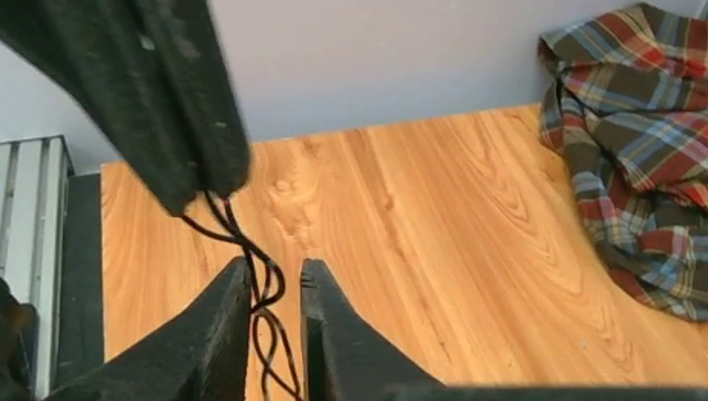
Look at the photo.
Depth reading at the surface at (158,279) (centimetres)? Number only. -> 53.3
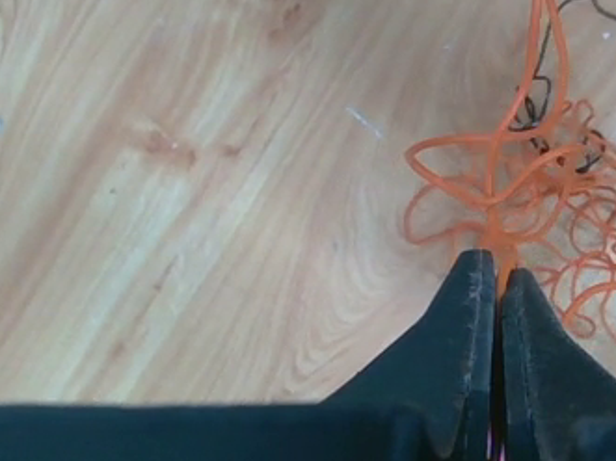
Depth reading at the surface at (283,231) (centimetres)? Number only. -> 40.6
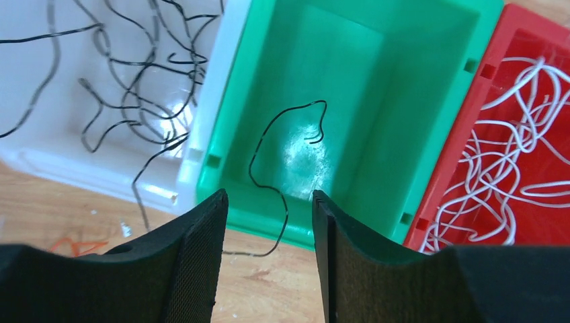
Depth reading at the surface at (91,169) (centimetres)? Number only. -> 17.9
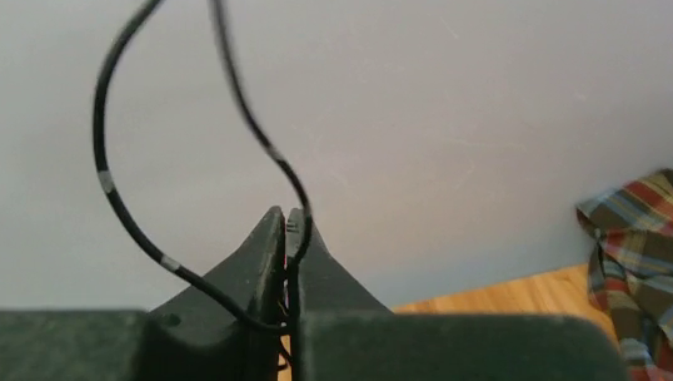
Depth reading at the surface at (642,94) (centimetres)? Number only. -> 62.8
